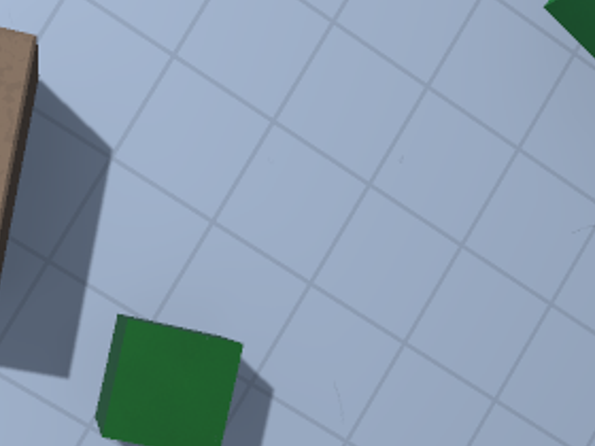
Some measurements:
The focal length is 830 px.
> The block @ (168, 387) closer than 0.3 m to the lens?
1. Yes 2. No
1. Yes
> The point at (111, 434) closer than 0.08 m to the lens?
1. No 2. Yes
1. No
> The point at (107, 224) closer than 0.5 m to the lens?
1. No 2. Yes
2. Yes
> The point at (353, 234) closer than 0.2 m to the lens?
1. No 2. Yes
1. No
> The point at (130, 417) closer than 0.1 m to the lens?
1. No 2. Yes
1. No
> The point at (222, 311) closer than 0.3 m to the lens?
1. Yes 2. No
1. Yes
